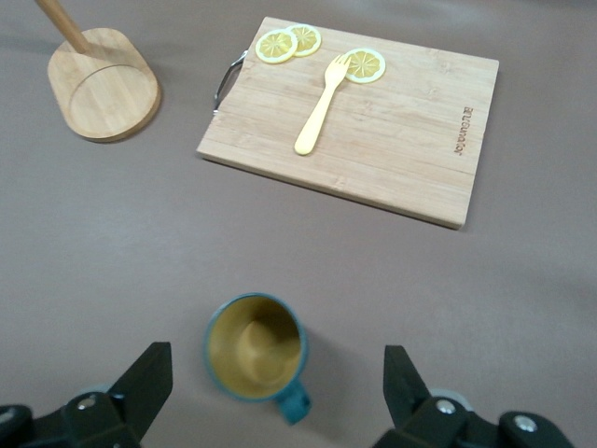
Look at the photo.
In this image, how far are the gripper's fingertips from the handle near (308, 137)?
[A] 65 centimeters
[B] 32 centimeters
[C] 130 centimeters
[B]
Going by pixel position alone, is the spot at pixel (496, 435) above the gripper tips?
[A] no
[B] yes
[A]
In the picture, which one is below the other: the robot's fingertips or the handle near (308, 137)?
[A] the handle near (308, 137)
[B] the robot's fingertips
[B]
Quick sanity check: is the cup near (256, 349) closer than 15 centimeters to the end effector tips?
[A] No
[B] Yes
[A]
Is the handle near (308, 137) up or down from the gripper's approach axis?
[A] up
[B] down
[A]
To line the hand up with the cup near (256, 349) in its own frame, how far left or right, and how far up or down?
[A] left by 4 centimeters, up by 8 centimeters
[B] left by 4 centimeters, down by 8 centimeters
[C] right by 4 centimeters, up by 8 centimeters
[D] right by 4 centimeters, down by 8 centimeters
[B]
